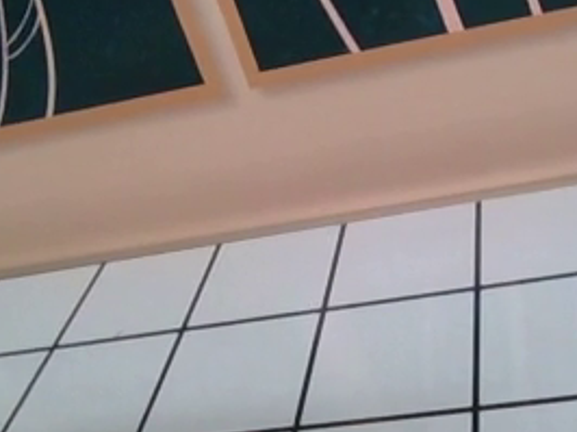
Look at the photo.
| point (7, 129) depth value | 69.5 cm |
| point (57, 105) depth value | 67.4 cm |
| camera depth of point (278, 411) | 48.6 cm |
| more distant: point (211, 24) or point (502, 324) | Point (211, 24) |
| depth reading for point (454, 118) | 61.1 cm |
